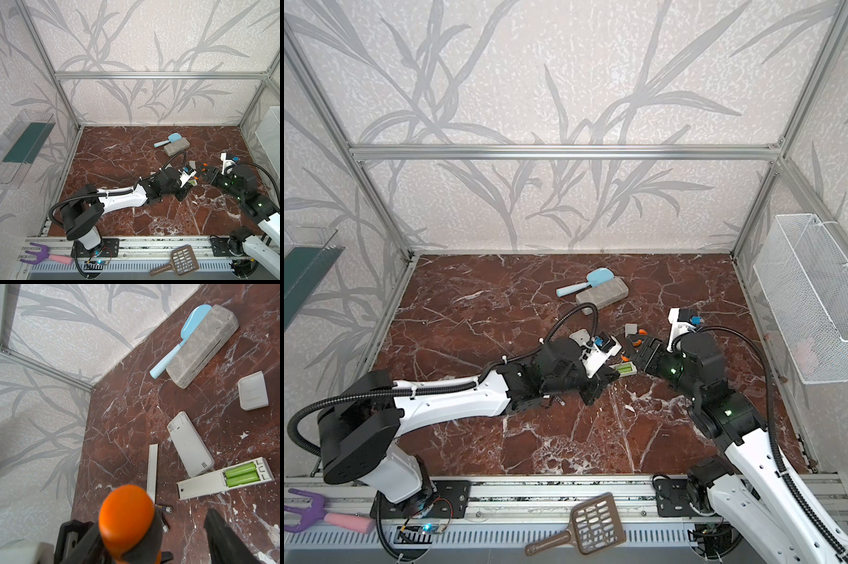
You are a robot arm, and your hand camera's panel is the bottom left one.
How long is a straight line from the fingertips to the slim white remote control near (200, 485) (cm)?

19.2 cm.

